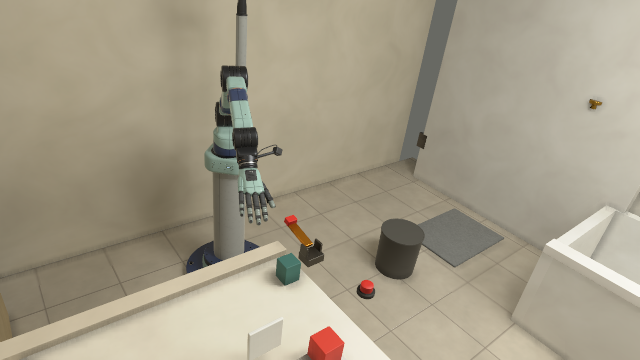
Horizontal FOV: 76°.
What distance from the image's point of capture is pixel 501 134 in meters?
3.002

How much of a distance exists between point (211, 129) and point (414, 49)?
1.854 m

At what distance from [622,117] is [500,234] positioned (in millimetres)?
1114

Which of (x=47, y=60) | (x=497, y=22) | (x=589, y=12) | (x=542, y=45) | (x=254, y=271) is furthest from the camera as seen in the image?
(x=497, y=22)

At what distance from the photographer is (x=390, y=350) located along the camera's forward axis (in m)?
2.062

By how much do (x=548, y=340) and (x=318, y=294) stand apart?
66.56 inches

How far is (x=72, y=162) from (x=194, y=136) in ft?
2.184

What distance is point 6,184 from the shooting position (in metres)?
2.007

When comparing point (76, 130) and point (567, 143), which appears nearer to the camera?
point (76, 130)

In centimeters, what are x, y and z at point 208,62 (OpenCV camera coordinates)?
(-64.0, -67.5, 236.3)

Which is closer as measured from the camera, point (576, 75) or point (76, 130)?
point (76, 130)

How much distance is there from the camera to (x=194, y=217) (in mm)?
2796

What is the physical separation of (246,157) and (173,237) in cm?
159.7

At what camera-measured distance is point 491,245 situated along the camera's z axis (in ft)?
9.613

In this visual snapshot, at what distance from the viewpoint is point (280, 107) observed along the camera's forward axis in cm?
282.7

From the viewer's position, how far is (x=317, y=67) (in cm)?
287.0

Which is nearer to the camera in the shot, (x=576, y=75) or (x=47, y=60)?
(x=47, y=60)

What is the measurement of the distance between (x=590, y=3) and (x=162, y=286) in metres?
2.719

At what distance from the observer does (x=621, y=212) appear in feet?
8.213

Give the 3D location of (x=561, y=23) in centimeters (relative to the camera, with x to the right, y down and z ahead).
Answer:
(148.8, -96.4, 253.5)

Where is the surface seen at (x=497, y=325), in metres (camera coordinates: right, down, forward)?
(0.987, 0.809, 2.288)

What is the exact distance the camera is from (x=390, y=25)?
312.2cm

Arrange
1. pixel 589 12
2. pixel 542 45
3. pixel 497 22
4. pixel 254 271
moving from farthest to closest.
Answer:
pixel 497 22 > pixel 542 45 > pixel 589 12 > pixel 254 271
